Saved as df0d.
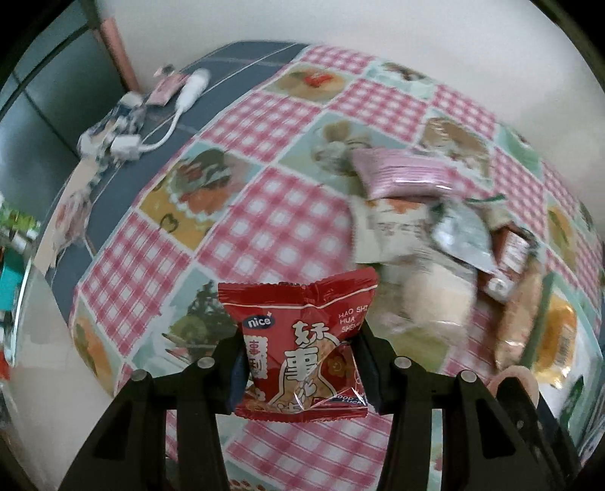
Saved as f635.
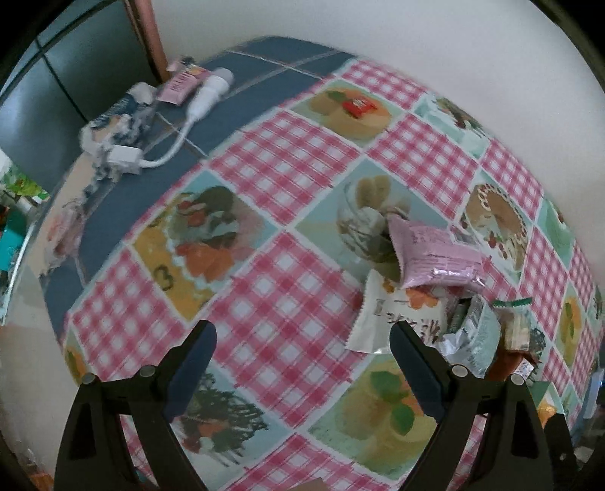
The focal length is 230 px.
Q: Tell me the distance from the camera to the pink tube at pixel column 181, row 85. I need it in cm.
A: 25.3 centimetres
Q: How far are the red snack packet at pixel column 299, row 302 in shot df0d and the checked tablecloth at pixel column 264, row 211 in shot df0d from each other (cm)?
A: 14.1 centimetres
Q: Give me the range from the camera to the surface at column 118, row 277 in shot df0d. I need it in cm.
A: 19.6 centimetres
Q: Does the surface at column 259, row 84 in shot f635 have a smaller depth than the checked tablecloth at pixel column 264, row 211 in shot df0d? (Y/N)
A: N
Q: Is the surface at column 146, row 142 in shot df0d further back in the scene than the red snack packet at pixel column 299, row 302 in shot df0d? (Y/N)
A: Y
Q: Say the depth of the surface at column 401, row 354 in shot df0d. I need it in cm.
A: 16.6 centimetres
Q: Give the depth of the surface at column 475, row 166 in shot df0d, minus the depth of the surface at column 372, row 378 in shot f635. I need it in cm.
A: 6.3 centimetres
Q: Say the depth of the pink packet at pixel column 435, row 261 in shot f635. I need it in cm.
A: 15.6 centimetres
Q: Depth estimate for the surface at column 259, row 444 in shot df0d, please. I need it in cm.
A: 13.9 centimetres
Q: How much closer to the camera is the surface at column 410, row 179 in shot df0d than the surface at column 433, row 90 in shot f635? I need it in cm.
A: 9.6 centimetres
